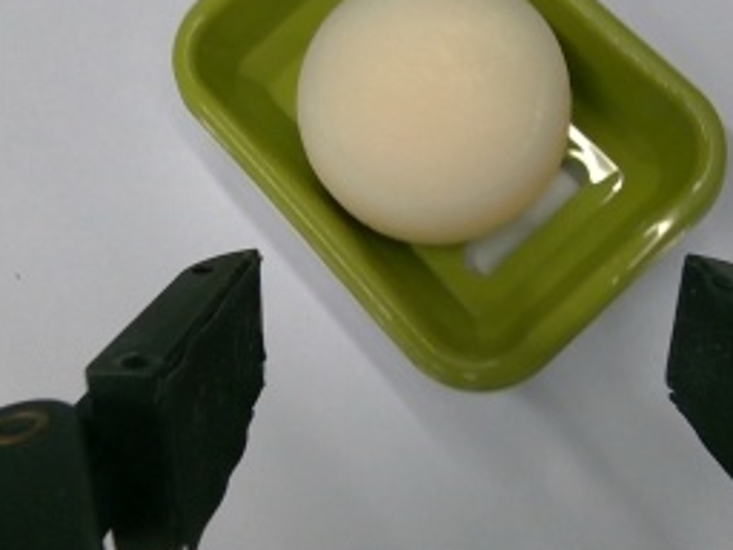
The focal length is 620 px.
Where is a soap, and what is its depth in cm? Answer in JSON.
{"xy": [433, 101], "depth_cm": 14.1}
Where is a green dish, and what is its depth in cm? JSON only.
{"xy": [659, 116], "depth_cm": 15.5}
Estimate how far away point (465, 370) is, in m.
0.142
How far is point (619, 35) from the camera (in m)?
0.153
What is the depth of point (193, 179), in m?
0.194
